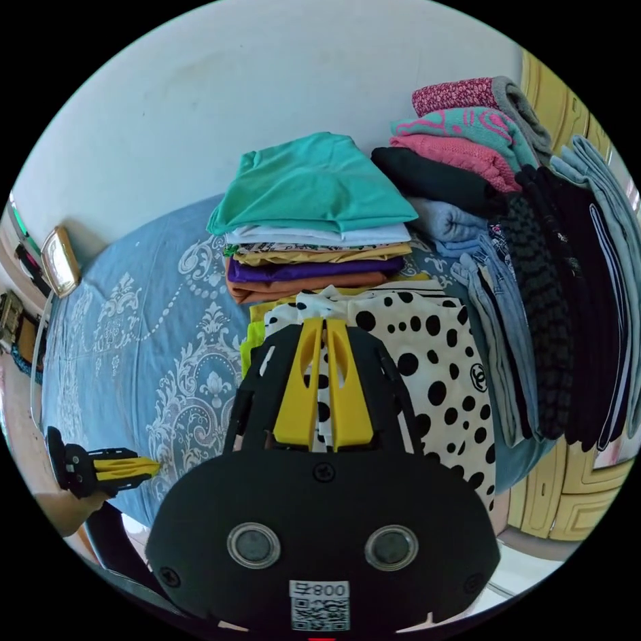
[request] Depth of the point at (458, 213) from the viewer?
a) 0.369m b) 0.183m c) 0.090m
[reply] a
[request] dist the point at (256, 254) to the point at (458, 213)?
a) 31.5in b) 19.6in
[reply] b
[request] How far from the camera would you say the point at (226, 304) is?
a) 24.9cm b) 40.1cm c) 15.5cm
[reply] b
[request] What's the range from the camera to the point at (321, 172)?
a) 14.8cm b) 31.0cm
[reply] b
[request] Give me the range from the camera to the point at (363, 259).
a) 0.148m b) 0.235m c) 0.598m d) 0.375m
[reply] d
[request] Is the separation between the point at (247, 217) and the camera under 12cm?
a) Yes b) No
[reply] b
